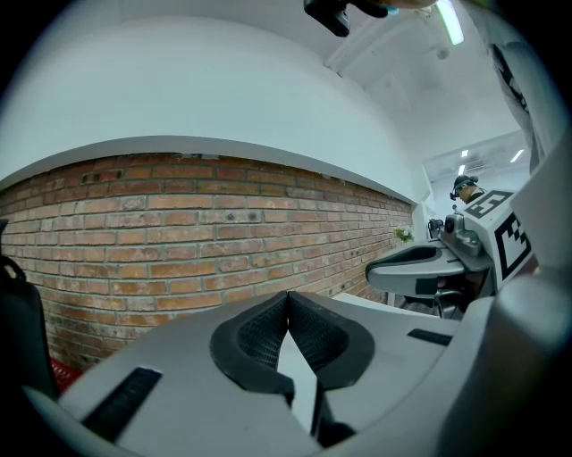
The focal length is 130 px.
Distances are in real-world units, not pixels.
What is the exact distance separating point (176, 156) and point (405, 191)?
6.573 ft

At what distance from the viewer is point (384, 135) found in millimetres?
1161

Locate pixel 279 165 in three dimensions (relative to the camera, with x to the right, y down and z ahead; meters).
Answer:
(-0.037, -0.304, 0.632)

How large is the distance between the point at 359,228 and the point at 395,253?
829 mm

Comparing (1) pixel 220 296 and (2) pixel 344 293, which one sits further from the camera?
(2) pixel 344 293

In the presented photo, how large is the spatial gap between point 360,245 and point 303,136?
2.544 ft

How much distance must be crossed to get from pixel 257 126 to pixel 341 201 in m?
0.650

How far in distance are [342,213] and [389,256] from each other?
71.6 centimetres

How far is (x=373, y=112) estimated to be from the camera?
45.06 inches

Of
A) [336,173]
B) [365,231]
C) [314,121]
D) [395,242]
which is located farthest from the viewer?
[395,242]

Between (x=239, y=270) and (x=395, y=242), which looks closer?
(x=239, y=270)

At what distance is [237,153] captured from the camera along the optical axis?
1.516 feet

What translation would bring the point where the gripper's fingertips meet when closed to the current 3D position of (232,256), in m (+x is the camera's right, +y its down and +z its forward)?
(-0.214, 0.060, 0.378)

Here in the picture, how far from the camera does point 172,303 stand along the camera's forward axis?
363mm

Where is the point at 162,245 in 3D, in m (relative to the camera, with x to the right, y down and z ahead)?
(-0.438, 0.067, 0.373)

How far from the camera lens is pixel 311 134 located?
0.553m

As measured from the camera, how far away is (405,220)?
1.526 meters

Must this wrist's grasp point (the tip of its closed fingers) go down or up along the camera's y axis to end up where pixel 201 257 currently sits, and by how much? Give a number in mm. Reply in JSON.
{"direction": "down", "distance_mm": 58}

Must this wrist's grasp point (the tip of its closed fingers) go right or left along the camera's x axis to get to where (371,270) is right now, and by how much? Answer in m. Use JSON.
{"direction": "right", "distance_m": 0.091}

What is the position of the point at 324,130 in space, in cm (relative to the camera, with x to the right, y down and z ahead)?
(19.9, -50.4, 60.4)

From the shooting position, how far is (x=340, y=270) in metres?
0.747

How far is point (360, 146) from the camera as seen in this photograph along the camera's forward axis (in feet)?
2.542

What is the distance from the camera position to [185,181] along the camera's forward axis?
16.83 inches

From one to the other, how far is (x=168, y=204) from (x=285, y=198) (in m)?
0.486

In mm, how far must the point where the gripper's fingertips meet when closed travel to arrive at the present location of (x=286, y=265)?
492

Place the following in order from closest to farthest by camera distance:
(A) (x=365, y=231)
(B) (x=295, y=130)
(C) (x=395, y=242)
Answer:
1. (B) (x=295, y=130)
2. (A) (x=365, y=231)
3. (C) (x=395, y=242)

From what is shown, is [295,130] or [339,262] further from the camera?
[339,262]
